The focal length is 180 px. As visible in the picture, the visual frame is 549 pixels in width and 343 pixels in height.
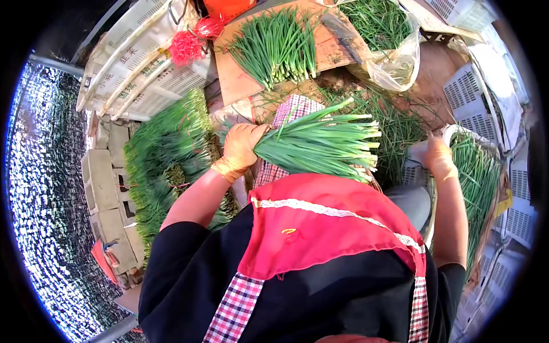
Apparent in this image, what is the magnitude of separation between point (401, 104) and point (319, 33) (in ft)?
1.669

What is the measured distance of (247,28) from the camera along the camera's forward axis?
526 mm

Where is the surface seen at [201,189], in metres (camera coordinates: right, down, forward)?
(-0.142, 0.045, 0.320)

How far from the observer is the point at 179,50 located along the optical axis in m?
0.423

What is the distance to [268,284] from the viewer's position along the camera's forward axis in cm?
12.9

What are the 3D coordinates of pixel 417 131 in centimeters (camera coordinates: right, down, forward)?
(66.6, -16.2, 60.8)

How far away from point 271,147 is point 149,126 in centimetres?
96.2

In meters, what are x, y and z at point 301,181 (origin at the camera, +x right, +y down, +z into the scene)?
(0.035, 0.019, 0.224)

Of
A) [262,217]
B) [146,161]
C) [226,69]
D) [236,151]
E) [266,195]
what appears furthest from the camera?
[146,161]

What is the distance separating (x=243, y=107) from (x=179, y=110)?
14.67 inches

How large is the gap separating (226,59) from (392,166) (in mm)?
805

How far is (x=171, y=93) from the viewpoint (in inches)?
29.74

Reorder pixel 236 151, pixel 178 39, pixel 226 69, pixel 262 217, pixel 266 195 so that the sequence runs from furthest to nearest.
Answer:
pixel 226 69
pixel 178 39
pixel 236 151
pixel 266 195
pixel 262 217

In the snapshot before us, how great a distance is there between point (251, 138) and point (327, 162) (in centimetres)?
14.8

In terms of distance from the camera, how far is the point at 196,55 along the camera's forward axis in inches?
18.96

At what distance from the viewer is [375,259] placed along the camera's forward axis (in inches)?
5.32

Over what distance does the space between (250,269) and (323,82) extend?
80.6cm

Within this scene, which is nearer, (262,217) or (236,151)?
(262,217)

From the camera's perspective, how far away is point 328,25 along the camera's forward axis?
18.35 inches

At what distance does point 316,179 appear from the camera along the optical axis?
227mm

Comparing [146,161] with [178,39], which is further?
[146,161]

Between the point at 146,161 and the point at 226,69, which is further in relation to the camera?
the point at 146,161

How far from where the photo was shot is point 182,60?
48.3 cm
